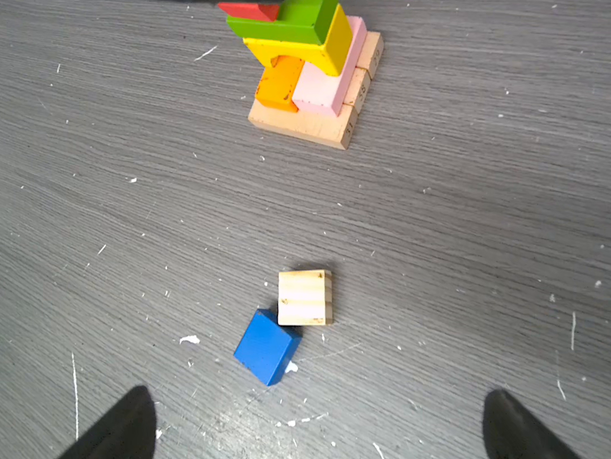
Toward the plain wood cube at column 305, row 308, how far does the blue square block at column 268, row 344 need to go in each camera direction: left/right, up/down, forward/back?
Right by 2 cm, up by 2 cm, back by 0 cm
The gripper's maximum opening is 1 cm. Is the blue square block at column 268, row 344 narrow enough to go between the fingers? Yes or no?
No
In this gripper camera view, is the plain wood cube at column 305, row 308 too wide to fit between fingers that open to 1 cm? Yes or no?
Yes
